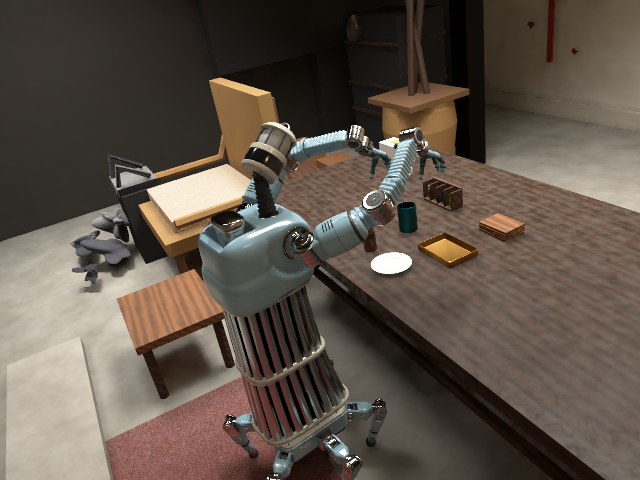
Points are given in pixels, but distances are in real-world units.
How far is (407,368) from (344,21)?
4.15 meters

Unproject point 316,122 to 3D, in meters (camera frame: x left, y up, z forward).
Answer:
(0.044, 1.486, 6.706)

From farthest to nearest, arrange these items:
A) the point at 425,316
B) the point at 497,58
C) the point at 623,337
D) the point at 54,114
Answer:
the point at 497,58 > the point at 54,114 > the point at 425,316 > the point at 623,337

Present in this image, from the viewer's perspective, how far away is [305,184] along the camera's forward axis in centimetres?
334.2

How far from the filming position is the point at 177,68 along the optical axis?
569.2cm

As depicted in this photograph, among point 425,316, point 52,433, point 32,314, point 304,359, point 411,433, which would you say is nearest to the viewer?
point 425,316

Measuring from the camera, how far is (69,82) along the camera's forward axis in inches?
206.93

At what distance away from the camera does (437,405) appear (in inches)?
103.00

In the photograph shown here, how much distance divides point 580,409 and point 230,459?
1641mm

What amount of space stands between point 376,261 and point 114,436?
1.68 meters

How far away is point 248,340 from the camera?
1.95 metres

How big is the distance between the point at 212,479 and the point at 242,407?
43.7 cm

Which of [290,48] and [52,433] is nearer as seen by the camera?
[52,433]

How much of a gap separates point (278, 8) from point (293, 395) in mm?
4732

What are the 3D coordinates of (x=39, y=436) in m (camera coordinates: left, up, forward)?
(1.457, -1.020, 2.753)

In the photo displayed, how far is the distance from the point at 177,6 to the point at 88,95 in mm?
1295

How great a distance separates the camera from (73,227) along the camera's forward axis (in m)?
5.48

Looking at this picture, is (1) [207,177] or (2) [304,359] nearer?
(2) [304,359]

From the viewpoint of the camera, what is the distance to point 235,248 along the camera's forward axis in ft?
5.80

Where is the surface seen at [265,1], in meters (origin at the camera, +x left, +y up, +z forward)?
(0.577, 2.525, 5.613)

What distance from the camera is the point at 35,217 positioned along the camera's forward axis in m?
5.53

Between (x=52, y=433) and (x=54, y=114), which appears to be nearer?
(x=52, y=433)

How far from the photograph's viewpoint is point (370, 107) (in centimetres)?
583.7
